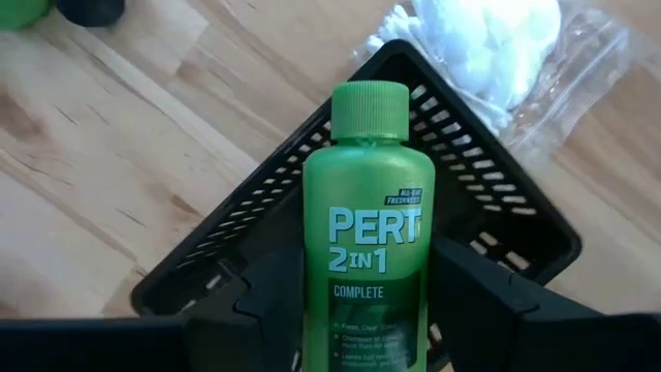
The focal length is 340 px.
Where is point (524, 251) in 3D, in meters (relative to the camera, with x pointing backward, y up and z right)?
(-0.145, -0.029, 0.082)

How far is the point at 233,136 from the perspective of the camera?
0.182 m

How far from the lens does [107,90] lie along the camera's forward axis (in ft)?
0.599

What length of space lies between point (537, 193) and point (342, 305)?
0.299ft

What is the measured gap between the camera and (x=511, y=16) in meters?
0.149

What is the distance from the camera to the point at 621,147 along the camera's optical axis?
17.4 centimetres

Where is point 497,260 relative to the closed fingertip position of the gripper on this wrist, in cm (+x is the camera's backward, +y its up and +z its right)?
(-4.4, -1.6, 6.3)

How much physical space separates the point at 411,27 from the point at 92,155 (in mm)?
185

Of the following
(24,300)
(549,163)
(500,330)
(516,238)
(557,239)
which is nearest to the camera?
(500,330)

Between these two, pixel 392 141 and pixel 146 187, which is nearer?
pixel 392 141

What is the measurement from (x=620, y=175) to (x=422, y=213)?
15.6 cm

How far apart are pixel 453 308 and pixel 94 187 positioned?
200mm

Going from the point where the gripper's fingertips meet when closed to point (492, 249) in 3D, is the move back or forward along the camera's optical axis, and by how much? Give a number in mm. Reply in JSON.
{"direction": "forward", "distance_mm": 52}

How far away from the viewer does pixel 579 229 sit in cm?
18.0

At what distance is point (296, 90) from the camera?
0.585 ft

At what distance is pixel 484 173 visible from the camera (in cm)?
14.5

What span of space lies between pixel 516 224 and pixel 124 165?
0.208 m

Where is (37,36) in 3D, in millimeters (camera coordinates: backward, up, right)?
(-181, 81, -163)

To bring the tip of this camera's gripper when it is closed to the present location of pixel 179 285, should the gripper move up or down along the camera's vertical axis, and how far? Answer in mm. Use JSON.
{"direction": "down", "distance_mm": 28}

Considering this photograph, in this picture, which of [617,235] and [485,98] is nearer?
[485,98]

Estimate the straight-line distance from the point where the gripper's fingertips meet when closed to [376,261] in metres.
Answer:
0.026

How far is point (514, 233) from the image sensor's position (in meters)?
0.156

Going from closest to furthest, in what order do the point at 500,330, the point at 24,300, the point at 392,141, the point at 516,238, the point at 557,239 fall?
the point at 500,330 → the point at 392,141 → the point at 557,239 → the point at 516,238 → the point at 24,300

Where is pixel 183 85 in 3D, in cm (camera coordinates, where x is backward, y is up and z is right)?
(-18.1, 5.5, -8.3)

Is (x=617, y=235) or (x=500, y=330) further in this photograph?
(x=617, y=235)

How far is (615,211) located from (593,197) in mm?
14

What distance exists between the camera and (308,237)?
0.091m
